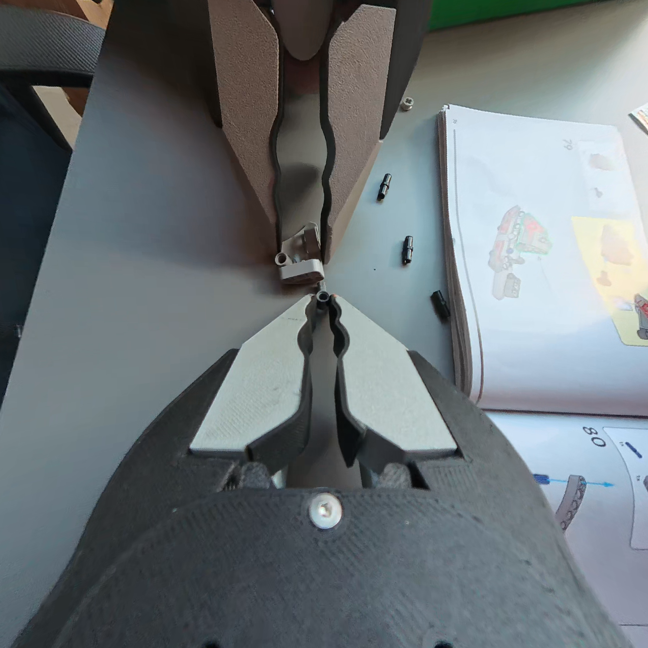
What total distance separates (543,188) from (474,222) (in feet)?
0.192

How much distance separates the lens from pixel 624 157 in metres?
0.186

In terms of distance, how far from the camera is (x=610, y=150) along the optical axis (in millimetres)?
186

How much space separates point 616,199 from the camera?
0.176 metres

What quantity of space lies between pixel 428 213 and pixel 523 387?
11.3cm

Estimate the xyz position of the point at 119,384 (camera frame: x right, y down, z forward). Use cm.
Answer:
(-10.6, 3.1, 14.1)

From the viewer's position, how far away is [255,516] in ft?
0.160

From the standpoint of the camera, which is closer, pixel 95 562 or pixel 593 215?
pixel 95 562

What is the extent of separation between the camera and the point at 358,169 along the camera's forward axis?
0.127 metres

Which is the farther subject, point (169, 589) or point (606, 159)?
point (606, 159)

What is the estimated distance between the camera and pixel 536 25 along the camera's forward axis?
213mm

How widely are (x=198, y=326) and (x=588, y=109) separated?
306 millimetres

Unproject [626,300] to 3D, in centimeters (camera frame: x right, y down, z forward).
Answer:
(16.9, -1.3, 15.1)

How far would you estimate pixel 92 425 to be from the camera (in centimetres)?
13.6

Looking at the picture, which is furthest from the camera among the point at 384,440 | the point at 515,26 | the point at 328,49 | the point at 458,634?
the point at 515,26

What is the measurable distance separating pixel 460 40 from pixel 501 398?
0.863 feet

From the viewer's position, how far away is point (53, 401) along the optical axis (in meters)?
0.138
